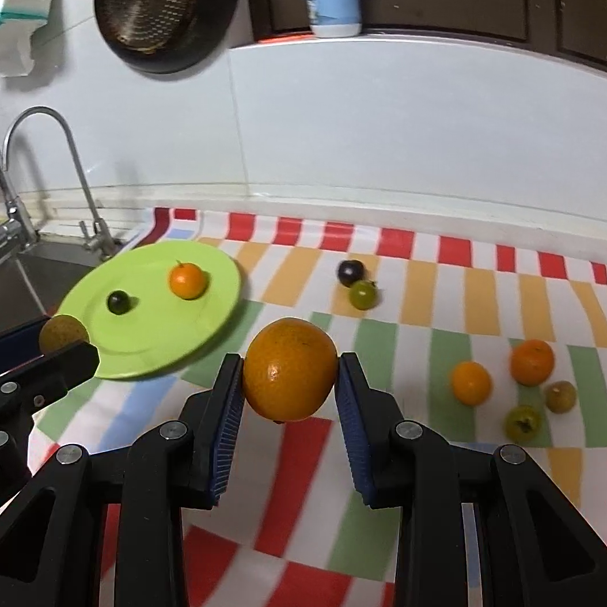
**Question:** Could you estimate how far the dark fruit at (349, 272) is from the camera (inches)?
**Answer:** Approximately 14.4 in.

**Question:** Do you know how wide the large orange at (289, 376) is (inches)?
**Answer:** About 1.2 in.

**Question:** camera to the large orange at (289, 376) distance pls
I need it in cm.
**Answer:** 10.2 cm.

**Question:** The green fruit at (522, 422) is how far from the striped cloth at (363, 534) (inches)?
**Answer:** roughly 5.3 in

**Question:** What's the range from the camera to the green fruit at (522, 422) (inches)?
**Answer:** 7.7 in or so.

